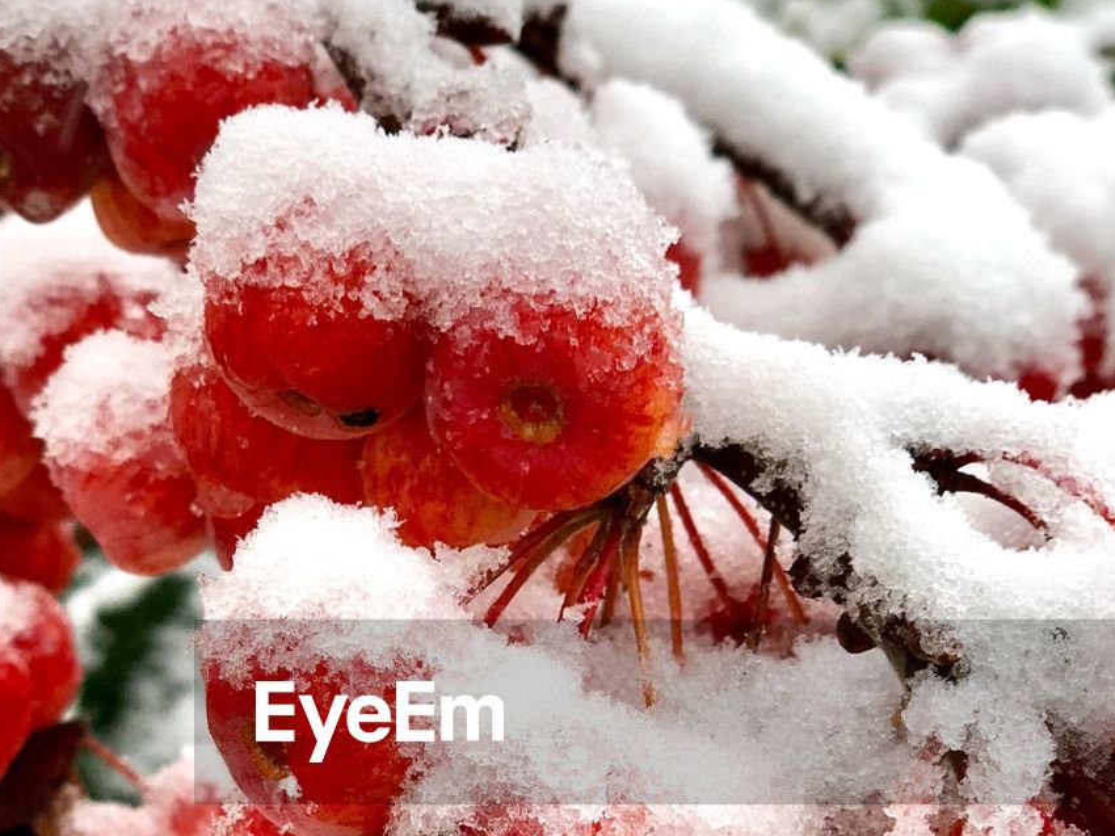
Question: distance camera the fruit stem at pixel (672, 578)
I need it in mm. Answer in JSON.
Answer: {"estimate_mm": 246}

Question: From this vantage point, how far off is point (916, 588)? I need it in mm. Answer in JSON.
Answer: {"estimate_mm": 216}

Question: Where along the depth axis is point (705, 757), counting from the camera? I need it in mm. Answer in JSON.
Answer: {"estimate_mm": 225}

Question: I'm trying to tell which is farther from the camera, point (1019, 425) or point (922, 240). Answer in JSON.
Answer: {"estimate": "point (922, 240)"}

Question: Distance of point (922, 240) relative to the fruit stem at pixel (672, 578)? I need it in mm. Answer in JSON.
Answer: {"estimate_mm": 128}

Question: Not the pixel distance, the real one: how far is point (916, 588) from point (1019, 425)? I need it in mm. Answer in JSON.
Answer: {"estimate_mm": 28}

